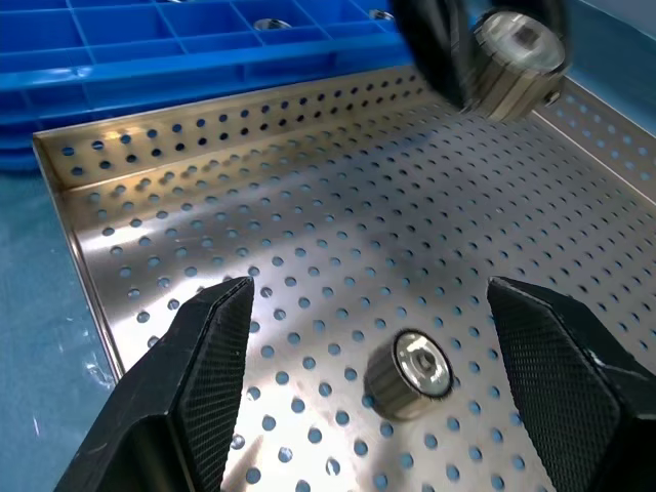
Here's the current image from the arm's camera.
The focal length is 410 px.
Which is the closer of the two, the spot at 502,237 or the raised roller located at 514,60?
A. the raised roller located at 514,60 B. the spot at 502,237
A
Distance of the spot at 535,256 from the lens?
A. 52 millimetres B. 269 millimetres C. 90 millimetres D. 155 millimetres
B
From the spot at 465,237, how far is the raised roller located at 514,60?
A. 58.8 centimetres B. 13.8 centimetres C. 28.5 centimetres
B
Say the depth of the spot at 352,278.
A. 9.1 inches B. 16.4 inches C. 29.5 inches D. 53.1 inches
A
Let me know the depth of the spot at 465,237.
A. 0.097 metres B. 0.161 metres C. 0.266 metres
C
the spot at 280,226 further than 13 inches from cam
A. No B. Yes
A
